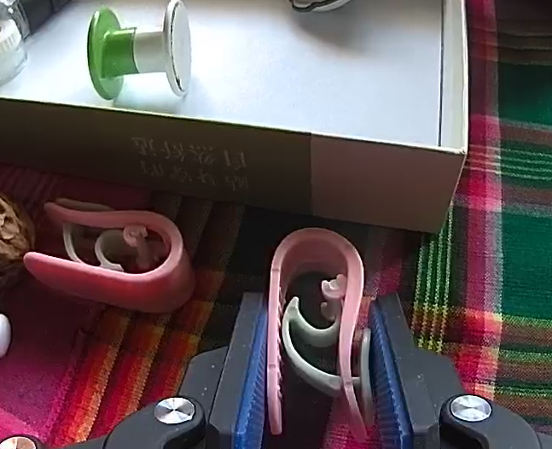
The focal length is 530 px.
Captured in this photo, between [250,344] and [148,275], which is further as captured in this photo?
[148,275]

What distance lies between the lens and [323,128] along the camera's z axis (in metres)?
0.169

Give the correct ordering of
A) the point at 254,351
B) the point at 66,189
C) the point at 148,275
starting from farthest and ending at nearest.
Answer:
1. the point at 66,189
2. the point at 148,275
3. the point at 254,351

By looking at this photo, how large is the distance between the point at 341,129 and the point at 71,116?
85mm

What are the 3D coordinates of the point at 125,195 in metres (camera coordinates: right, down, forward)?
(-0.047, -0.008, 0.160)

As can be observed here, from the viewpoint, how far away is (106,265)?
13.1cm

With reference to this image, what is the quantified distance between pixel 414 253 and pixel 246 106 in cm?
7.8

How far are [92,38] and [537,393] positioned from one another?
17.1 cm

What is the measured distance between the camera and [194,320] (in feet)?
0.447

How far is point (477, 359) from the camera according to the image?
0.123 metres

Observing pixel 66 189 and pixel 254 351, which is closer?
pixel 254 351

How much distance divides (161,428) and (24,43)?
0.203 meters

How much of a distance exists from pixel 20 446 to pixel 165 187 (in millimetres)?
98

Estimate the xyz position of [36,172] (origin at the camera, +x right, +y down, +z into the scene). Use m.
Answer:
(-0.084, -0.016, 0.169)

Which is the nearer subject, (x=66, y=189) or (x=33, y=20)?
(x=66, y=189)

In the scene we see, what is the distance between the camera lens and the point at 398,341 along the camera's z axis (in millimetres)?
96

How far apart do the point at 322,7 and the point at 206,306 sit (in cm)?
12.8

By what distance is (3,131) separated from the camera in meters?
0.153

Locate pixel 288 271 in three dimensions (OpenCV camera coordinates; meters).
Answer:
(0.003, 0.011, 0.125)

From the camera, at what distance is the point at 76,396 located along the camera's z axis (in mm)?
125

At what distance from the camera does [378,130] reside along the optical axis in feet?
0.548

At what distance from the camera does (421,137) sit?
0.535ft

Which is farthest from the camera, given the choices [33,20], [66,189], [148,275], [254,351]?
[33,20]
